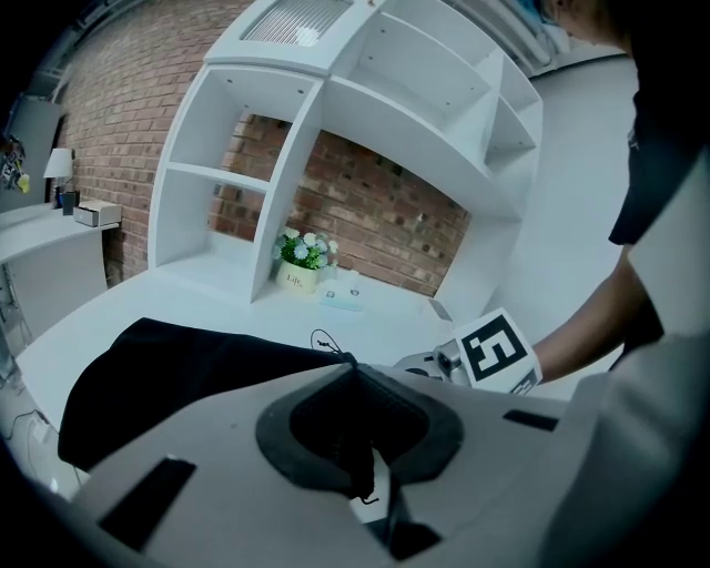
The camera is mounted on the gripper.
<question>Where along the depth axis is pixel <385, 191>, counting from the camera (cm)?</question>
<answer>About 59.8 cm.</answer>
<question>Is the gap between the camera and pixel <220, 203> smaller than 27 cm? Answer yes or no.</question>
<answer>No.</answer>
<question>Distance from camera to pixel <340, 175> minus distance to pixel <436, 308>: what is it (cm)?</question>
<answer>About -8.6 cm.</answer>
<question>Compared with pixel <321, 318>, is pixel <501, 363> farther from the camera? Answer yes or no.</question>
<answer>No.</answer>
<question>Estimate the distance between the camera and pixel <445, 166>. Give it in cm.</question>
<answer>About 39.2 cm.</answer>
